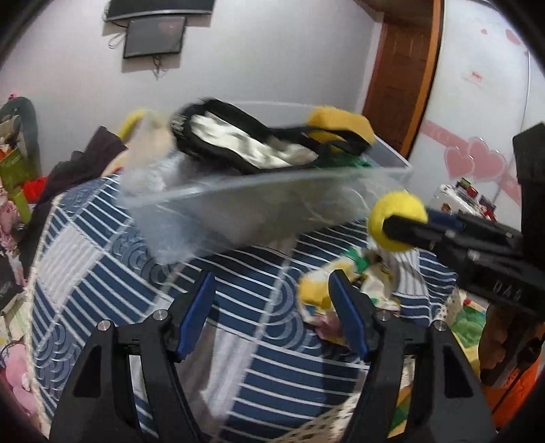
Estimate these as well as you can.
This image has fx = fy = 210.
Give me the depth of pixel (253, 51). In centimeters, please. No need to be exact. 116 cm
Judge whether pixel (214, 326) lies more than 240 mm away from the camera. no
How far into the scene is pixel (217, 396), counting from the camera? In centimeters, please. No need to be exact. 9 cm
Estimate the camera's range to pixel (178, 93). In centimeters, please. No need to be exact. 114 cm
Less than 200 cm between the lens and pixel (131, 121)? yes
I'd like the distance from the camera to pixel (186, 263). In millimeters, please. 149 mm
